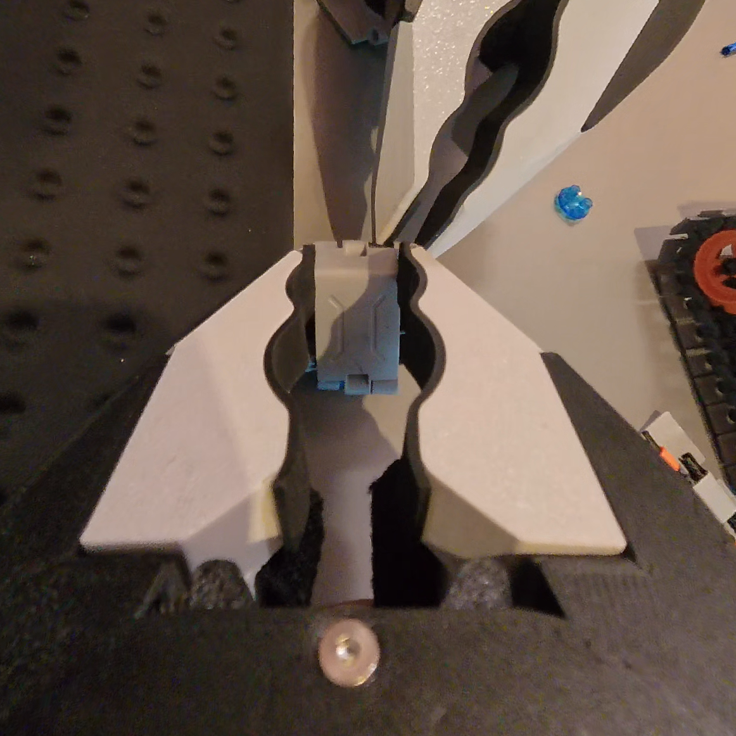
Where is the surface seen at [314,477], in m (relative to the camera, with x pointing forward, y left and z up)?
(0.166, 0.017, -0.032)

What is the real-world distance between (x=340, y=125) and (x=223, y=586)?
0.591ft

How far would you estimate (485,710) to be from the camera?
0.167 feet

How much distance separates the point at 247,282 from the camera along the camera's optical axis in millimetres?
151

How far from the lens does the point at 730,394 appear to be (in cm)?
22.0

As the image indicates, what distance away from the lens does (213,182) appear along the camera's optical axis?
0.15 m

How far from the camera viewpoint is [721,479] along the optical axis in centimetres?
21.7

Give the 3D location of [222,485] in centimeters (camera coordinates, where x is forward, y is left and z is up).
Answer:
(7.2, 2.0, -1.5)

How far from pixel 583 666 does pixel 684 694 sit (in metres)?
0.01

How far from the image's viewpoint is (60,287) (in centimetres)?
13.4

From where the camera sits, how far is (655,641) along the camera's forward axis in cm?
5.9

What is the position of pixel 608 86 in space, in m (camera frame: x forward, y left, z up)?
(0.142, -0.071, 0.084)

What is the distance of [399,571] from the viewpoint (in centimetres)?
16.7

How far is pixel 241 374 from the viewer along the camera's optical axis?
8.9 cm
